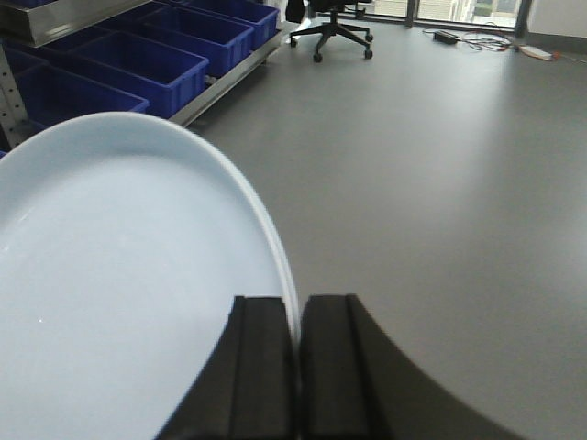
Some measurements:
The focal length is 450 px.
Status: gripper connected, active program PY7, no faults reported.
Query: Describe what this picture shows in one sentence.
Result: A dark gripper is next to a large, smooth white dish above a shiny grey floor, with blue bins on a metal rack and a wheeled chair base in the background.
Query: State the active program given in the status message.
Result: The active program is PY7.
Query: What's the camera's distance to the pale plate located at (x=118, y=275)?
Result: Around 16.5 centimetres
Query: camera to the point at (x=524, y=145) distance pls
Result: Around 219.1 centimetres
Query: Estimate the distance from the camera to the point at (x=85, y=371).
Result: Around 15.8 centimetres
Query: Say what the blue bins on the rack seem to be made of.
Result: Blue plastic, by the look of it.
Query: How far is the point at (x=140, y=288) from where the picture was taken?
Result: Around 16.1 centimetres
